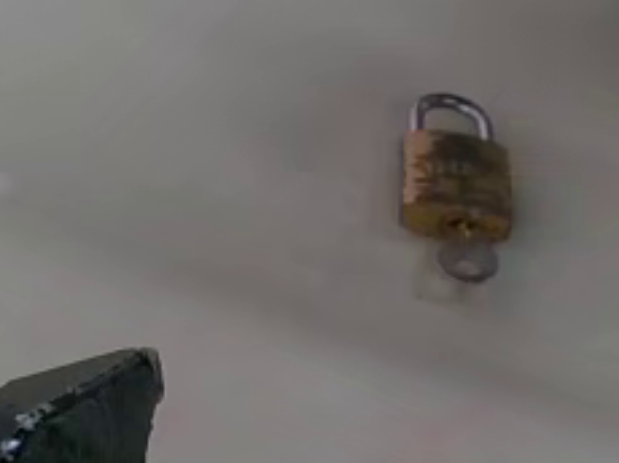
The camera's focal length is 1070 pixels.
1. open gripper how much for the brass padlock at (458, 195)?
23 millimetres
